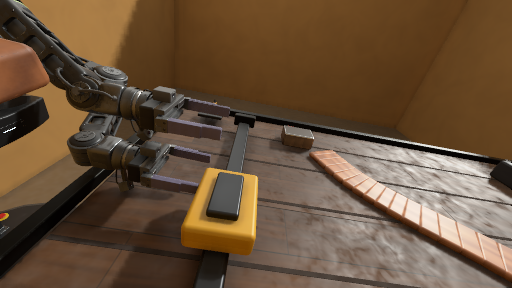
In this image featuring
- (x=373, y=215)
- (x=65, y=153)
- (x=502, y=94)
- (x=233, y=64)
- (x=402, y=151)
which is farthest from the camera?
(x=233, y=64)

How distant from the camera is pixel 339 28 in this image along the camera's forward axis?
323.3cm

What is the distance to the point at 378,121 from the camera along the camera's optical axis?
12.976 ft

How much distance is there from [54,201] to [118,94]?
0.875 ft

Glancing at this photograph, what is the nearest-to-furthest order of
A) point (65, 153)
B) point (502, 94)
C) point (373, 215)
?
point (373, 215)
point (65, 153)
point (502, 94)

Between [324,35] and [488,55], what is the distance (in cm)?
207.2

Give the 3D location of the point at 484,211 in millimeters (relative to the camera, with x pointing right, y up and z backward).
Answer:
(809, -239, -726)

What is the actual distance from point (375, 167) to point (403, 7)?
3.520 meters

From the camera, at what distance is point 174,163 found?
0.648 m

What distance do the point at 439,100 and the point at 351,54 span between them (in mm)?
1515

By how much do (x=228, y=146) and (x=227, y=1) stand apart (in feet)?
10.494

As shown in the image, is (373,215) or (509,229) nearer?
(373,215)

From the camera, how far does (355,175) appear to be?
0.739 meters

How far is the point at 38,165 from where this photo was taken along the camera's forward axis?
149.1 cm

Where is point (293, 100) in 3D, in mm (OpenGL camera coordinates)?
(698, 810, -3818)

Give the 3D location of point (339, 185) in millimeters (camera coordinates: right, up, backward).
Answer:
(287, -143, -705)

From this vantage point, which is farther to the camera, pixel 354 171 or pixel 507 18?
pixel 507 18

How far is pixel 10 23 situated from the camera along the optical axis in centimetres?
38.7

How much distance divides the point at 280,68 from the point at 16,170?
130.98 inches

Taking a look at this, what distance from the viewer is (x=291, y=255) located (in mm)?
448

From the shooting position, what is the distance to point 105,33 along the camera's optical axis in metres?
1.901

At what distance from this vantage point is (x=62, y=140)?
1.650m

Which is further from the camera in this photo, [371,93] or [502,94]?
[371,93]
